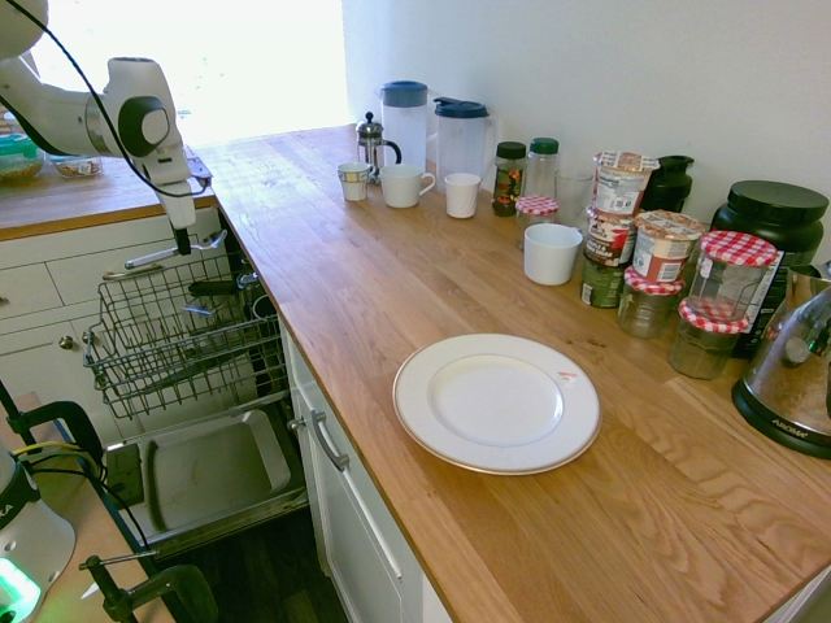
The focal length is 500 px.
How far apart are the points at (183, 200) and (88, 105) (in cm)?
18.5
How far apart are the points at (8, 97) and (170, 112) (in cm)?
21.5
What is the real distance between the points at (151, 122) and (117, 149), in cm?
6.5
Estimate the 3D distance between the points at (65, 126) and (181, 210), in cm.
19.3
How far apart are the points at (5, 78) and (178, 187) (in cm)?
25.3
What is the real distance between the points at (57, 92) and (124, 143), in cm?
11.9
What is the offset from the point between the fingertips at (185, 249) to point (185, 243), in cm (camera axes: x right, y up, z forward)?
0.9, 1.0, -2.0
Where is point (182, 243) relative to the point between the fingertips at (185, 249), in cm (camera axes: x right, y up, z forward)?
0.6, 1.0, -2.3
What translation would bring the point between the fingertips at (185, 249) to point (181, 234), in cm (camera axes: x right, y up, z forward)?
1.0, 2.5, -3.8
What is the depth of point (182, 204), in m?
0.85
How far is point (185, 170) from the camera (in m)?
0.84
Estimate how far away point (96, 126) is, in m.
0.72
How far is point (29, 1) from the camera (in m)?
0.53
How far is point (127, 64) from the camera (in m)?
0.76
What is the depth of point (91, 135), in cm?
72.7
